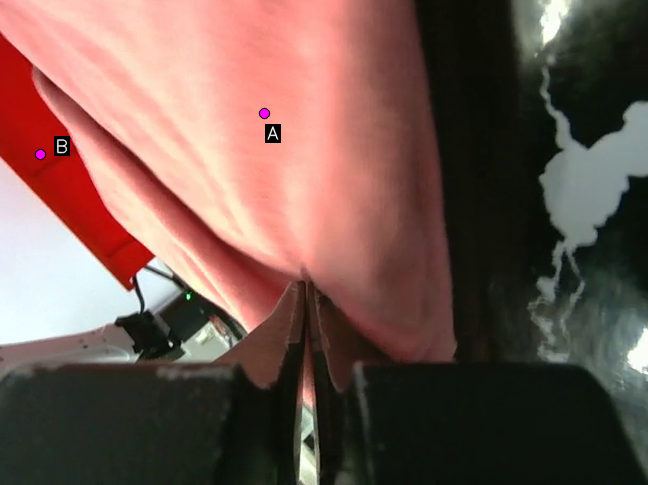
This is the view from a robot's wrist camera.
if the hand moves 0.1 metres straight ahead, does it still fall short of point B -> yes
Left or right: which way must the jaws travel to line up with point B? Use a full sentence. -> With respect to the fingers, point B is located on the left.
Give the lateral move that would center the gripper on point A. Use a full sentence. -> The lateral shift required before the jaws line up with point A is 0.008 metres left.
